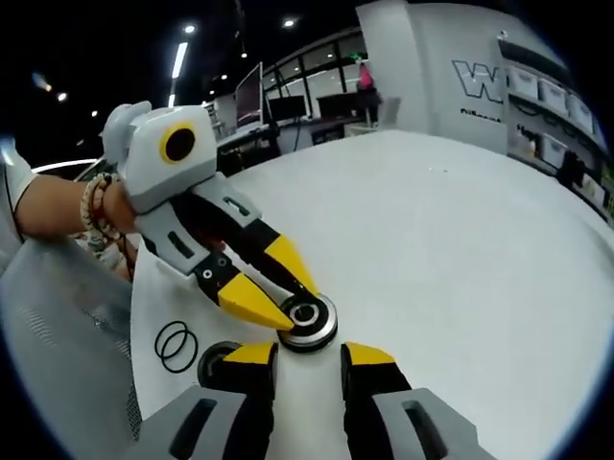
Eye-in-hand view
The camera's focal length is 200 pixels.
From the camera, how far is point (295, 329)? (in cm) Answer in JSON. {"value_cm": 12.0}
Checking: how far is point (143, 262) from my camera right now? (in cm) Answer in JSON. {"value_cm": 25.8}
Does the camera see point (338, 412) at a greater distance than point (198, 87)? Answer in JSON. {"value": false}
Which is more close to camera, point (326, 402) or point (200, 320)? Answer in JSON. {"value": "point (326, 402)"}
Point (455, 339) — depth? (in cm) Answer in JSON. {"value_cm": 10.5}
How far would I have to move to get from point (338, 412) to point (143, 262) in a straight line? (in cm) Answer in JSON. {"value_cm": 35.0}
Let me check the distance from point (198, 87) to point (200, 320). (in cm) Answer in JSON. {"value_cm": 575.4}
